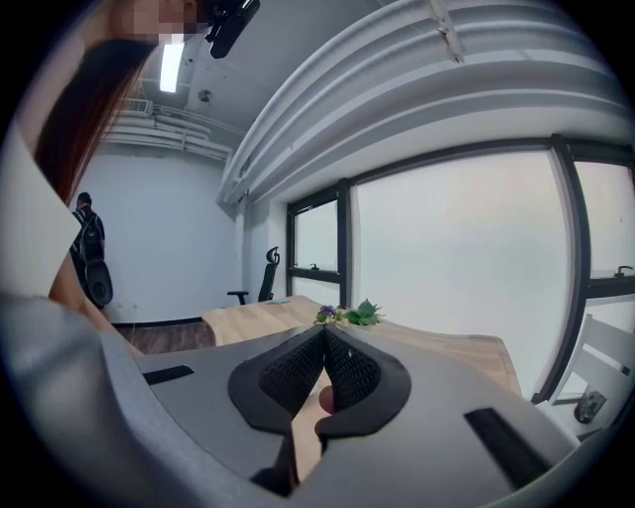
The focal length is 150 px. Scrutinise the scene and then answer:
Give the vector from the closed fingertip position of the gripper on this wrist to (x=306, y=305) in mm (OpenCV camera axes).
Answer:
(-123, 324, 934)

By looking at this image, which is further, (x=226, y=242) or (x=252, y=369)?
(x=226, y=242)

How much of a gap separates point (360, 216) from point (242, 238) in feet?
6.010

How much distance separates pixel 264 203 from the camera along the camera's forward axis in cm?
192.0

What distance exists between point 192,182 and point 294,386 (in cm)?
305.6

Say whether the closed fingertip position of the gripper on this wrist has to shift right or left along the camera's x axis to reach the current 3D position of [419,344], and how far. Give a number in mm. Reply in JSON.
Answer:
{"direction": "right", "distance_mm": 379}

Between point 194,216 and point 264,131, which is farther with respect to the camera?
point 194,216

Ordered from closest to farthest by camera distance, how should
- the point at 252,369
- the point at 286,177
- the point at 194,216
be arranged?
1. the point at 252,369
2. the point at 286,177
3. the point at 194,216

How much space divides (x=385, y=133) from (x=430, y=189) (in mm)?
470

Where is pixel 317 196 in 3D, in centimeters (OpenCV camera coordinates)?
(-6.7, -60.5, 156.3)

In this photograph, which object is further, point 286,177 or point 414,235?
point 286,177

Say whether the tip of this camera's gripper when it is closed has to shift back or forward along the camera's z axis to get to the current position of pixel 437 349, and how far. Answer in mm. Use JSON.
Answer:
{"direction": "forward", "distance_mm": 313}

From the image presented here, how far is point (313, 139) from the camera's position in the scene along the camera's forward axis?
103.5cm

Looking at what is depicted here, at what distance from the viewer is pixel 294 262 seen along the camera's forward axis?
193.2cm

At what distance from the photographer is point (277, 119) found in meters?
0.799

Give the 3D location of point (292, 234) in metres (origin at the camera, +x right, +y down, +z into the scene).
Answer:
(-0.417, -0.238, 1.923)

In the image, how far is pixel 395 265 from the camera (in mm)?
1051

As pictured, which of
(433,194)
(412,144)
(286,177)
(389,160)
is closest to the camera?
(412,144)

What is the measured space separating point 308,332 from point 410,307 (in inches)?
44.27

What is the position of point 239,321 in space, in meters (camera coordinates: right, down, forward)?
(-0.459, 0.376, 0.709)

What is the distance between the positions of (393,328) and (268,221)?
171.5 centimetres

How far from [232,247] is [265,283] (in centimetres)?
136.4

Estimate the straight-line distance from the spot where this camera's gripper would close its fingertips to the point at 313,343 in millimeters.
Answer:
17

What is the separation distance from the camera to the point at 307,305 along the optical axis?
104.0cm

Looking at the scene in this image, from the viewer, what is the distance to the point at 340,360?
84 mm

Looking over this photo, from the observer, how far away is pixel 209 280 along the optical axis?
82.40 inches

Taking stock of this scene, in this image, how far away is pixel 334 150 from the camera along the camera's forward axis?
101.5 cm
